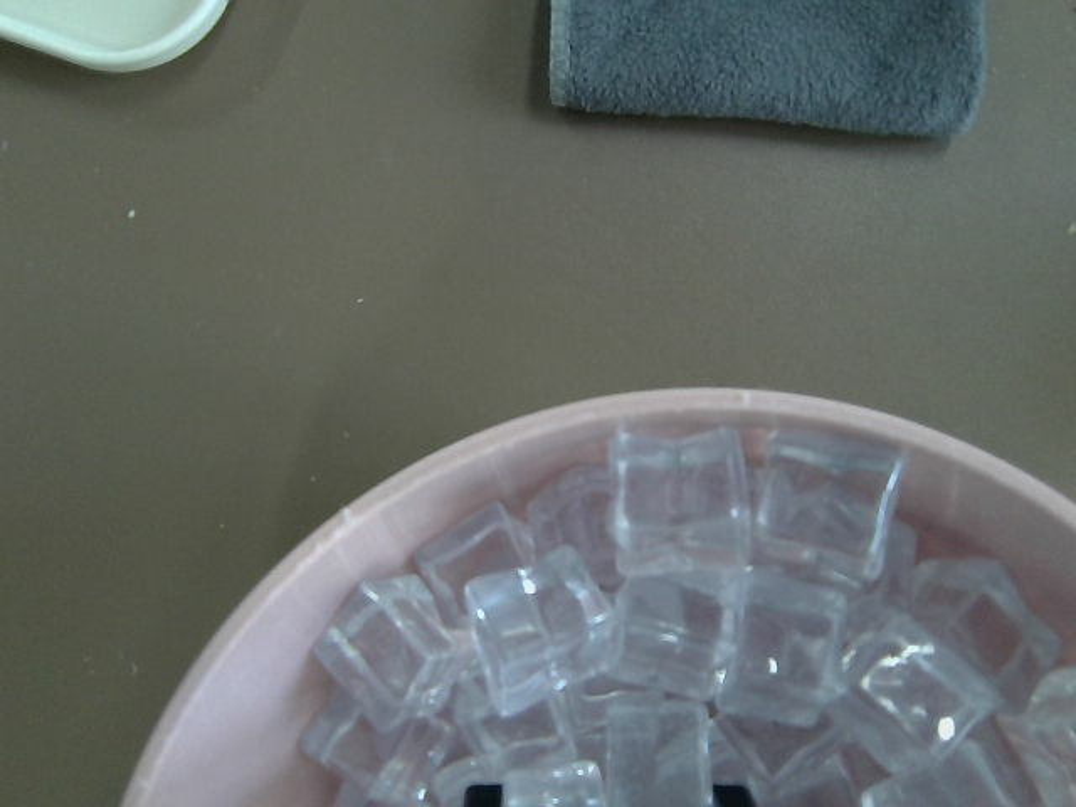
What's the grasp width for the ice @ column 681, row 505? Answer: 2.4 centimeters.
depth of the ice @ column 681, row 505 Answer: 14.4 centimeters.
